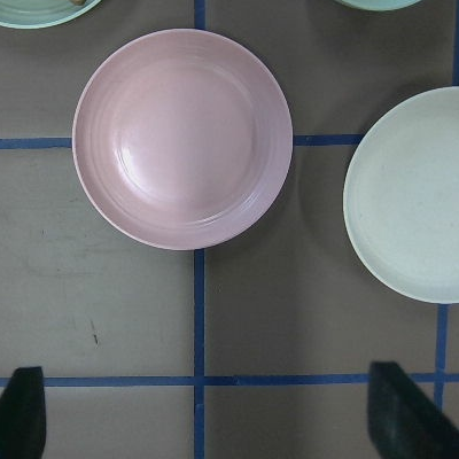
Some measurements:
Operator: Please tell me if, in the camera image, the end effector must shift up or down to be aimed at the pink plate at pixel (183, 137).
Robot: The answer is up.
Operator: How far does the hand need to go straight ahead to be even with the pink plate? (in mm)
Robot: Roughly 357 mm ahead of the tips.
